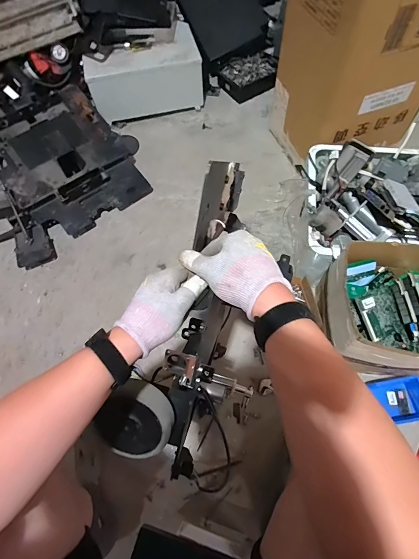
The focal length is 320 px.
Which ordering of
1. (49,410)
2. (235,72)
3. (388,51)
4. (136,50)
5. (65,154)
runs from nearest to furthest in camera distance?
(49,410)
(388,51)
(65,154)
(136,50)
(235,72)

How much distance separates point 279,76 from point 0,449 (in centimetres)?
121.3

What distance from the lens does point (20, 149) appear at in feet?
4.13

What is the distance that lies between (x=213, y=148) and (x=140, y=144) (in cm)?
33.3

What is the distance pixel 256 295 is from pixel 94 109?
125.5 cm

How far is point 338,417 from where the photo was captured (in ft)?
0.88

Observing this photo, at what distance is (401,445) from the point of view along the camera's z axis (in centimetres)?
26.1

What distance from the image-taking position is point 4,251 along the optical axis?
1.11 metres

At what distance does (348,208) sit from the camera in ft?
2.77

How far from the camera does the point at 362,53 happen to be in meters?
0.79

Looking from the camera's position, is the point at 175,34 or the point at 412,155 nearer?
the point at 412,155

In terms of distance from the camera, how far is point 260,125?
4.341 ft

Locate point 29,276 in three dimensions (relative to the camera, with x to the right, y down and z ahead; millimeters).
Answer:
(-586, -10, 1063)

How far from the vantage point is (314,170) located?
39.13 inches

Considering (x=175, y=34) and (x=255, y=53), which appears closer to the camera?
(x=175, y=34)

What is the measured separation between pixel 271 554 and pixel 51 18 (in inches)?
67.83

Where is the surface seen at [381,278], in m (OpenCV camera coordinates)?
(0.447, -0.001, 0.831)

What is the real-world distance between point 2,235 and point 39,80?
70.6 centimetres

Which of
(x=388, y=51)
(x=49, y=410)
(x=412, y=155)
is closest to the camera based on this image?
(x=49, y=410)

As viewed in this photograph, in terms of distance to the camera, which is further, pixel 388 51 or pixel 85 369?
pixel 388 51

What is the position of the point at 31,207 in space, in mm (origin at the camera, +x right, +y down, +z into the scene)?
(-598, -241, 1102)

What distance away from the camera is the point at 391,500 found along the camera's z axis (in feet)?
0.75

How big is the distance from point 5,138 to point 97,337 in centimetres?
123.0
